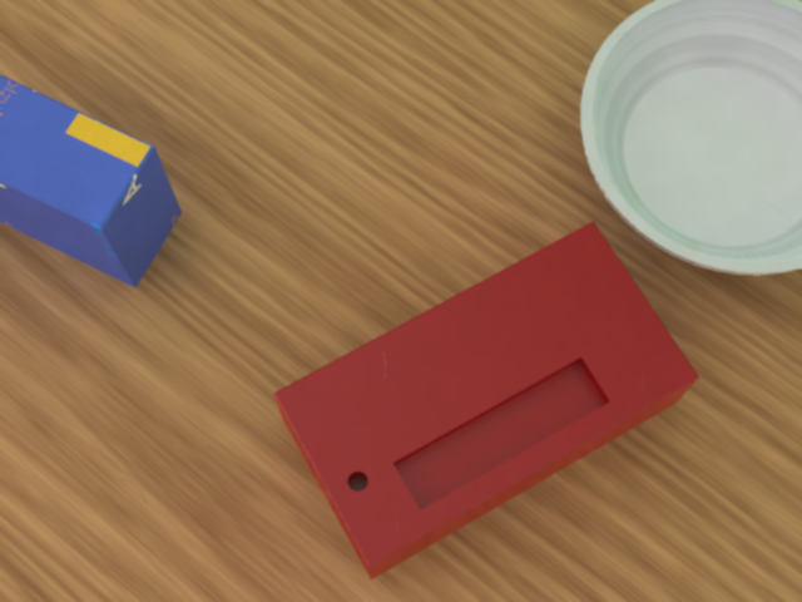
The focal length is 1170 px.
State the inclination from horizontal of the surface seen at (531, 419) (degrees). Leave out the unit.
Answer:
0
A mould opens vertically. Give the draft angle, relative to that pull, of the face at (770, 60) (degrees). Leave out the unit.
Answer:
43
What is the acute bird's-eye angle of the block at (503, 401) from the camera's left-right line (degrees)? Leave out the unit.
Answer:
30
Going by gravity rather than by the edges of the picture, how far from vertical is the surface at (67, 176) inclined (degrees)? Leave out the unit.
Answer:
90
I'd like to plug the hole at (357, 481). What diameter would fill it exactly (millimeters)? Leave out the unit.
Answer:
6
